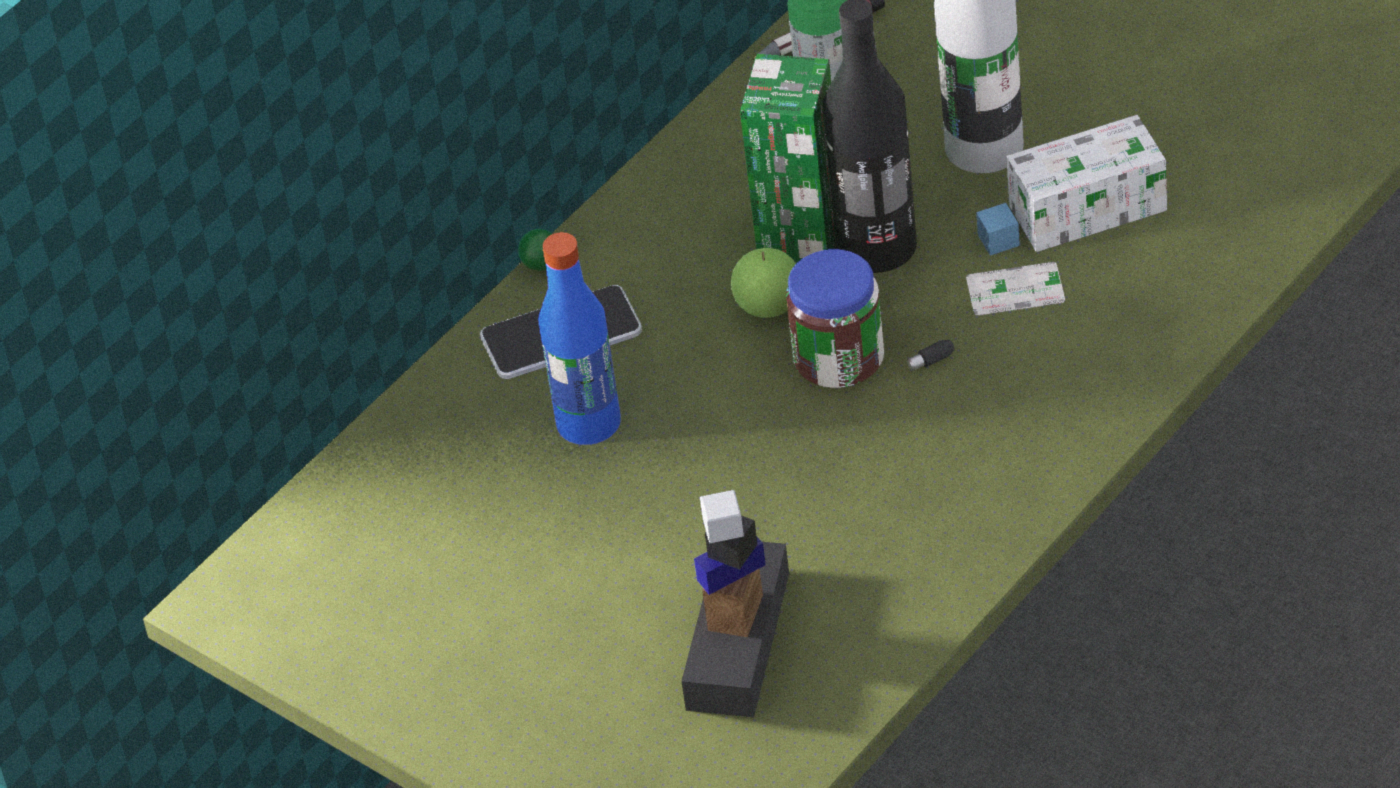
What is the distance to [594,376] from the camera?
4139 mm

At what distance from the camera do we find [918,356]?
13.834ft

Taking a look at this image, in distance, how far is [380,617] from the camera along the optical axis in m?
4.079

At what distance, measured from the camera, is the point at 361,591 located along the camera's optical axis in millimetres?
4102

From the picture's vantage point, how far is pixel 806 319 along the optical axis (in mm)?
4159

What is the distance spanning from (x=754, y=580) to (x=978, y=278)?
479mm

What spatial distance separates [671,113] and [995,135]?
0.764 metres

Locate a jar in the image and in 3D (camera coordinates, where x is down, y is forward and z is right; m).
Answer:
(834,318), at (-0.069, 4.149, 0.122)

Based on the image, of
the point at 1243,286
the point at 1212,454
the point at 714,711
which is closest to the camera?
the point at 714,711

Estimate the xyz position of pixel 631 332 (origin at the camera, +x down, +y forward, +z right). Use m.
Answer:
(-0.058, 4.281, -0.064)

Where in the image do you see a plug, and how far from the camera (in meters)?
(931, 354), 4.216 meters

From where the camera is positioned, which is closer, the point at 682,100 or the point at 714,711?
the point at 714,711

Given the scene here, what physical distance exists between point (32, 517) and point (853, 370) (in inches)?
32.45

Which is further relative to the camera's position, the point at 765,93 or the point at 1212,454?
the point at 1212,454

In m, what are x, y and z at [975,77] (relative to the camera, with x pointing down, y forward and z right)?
(-0.298, 4.302, 0.259)

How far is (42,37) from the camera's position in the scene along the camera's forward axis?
13.511 ft

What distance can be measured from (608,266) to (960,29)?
407 millimetres

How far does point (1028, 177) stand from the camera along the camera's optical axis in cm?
428.7

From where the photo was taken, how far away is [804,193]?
4.260 metres
